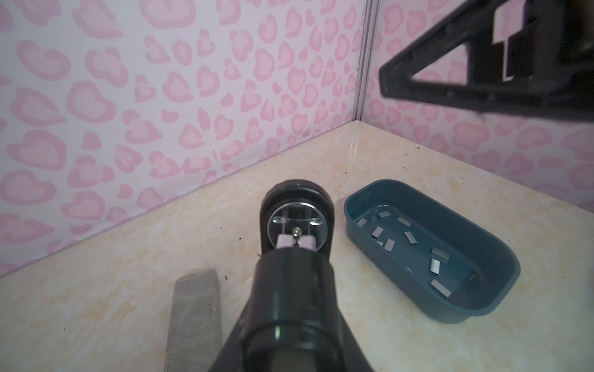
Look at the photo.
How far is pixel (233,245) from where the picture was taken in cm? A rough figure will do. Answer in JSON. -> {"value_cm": 43}
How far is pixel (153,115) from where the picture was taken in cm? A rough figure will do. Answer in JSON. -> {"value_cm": 47}
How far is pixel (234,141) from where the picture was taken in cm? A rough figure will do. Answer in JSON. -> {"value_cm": 61}
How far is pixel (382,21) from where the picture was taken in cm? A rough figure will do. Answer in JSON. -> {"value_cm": 68}
